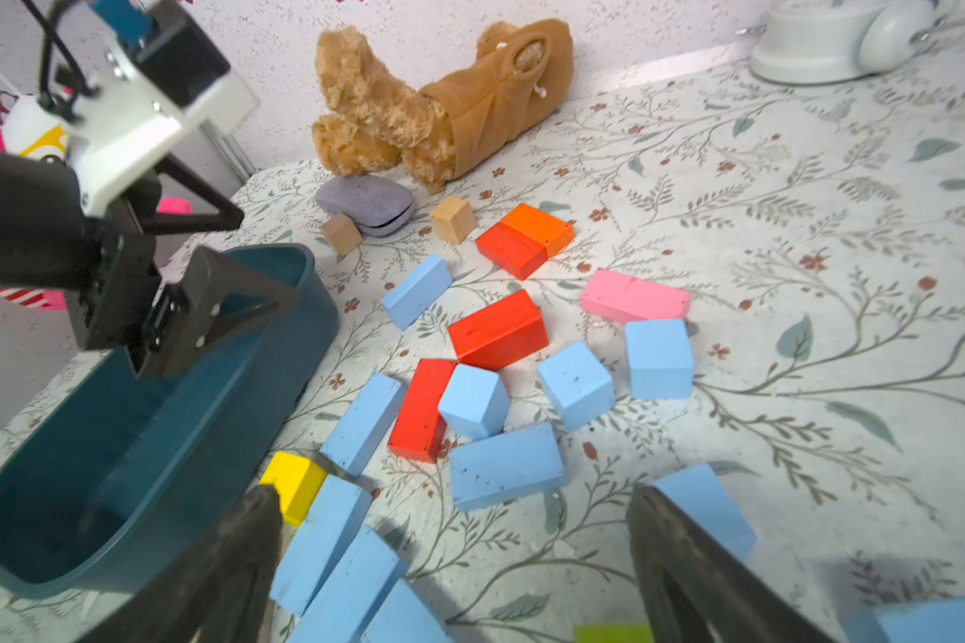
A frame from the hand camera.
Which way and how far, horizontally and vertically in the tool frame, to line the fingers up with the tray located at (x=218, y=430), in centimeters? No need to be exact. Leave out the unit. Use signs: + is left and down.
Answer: [15, 9]
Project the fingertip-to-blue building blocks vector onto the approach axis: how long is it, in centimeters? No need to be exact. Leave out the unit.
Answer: 8
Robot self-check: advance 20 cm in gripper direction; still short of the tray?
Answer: No
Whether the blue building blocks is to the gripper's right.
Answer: Yes
